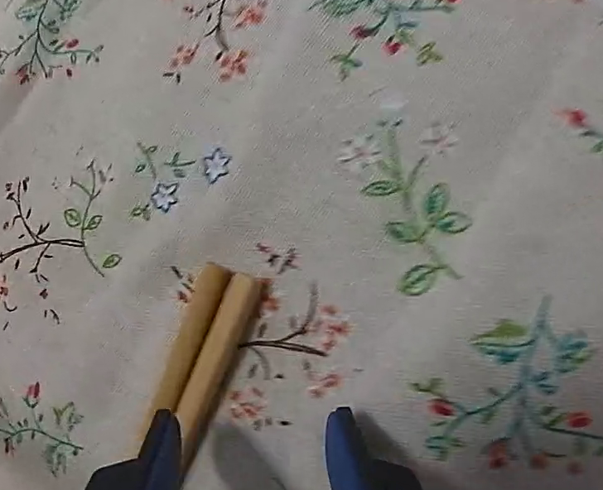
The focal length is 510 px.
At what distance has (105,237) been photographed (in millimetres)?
152

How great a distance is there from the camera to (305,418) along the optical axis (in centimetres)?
13.0

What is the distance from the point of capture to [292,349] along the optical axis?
133 mm

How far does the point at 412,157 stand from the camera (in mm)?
130

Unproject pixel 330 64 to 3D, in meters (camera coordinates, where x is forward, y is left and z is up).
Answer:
(0.139, -0.009, 0.051)

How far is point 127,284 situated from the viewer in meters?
0.148

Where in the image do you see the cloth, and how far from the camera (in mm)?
(429, 125), 130 mm

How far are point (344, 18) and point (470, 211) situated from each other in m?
0.066

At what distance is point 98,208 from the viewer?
15.4cm

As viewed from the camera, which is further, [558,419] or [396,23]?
[396,23]

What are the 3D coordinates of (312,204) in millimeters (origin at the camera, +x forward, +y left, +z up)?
(136, -3, 11)

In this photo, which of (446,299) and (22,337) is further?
(22,337)

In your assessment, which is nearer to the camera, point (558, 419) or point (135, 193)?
point (558, 419)

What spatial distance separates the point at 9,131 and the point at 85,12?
54 millimetres

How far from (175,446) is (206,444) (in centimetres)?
3.1

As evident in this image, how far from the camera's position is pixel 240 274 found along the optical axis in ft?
0.455

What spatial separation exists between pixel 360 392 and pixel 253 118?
8.1cm

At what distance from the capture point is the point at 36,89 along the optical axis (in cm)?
16.8
